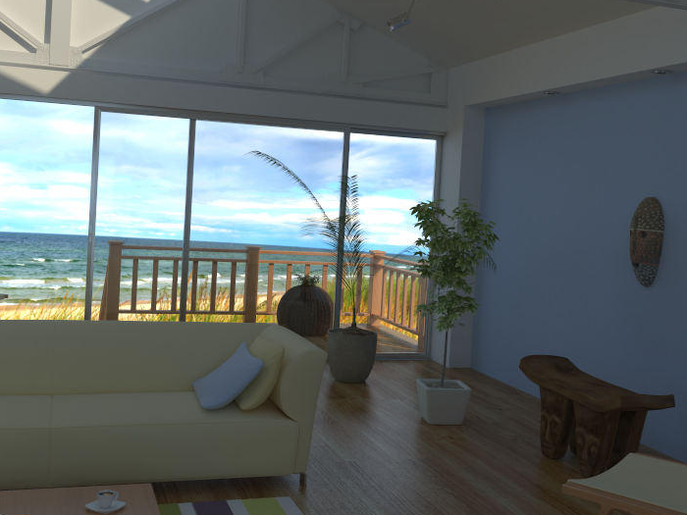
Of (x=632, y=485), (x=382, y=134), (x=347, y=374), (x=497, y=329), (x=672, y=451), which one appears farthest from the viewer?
(x=382, y=134)

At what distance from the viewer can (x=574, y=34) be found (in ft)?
18.5

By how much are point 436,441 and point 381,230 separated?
2.81 metres

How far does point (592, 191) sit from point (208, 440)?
317cm

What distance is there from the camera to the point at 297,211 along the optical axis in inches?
284

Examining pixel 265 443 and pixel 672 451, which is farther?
pixel 672 451

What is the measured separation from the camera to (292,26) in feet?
23.3

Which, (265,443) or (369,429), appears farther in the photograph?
(369,429)

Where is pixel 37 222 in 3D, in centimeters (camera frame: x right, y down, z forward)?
(-448, -52, 1283)

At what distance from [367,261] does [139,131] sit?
218cm

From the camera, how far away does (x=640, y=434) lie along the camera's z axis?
444 cm

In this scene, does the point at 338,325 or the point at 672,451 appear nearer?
the point at 672,451

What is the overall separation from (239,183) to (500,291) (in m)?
2.26

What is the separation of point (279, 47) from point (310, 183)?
115 cm

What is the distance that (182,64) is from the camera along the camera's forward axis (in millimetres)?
6857

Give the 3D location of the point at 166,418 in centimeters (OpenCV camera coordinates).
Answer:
(-78, 71, 390)

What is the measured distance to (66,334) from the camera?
441 cm

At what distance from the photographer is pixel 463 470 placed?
14.8 ft

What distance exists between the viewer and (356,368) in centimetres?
645

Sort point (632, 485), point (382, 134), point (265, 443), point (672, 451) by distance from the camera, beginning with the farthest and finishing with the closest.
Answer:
1. point (382, 134)
2. point (672, 451)
3. point (265, 443)
4. point (632, 485)

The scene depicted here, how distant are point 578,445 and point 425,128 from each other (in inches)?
141

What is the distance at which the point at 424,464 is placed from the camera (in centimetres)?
458

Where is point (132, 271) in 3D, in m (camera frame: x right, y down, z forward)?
(-1.65, 0.11, 6.84)
